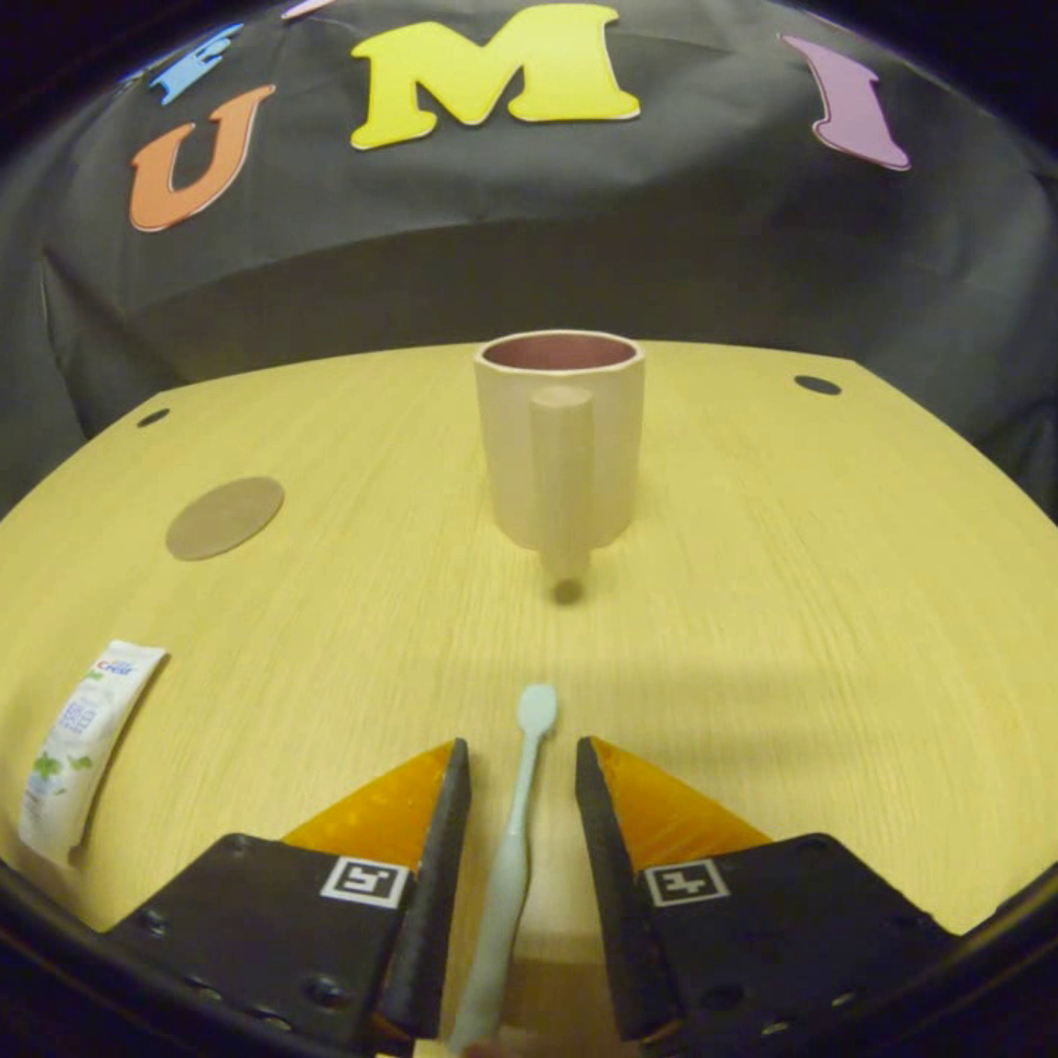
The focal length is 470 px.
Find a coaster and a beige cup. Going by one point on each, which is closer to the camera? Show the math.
Coaster: at (222, 519), depth ≈ 27.3 cm
Beige cup: at (556, 376), depth ≈ 16.4 cm
Depths: 16.4 < 27.3
Closer to the camera: beige cup
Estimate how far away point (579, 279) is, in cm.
47.2
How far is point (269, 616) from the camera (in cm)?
20.5
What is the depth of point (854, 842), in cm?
10.2
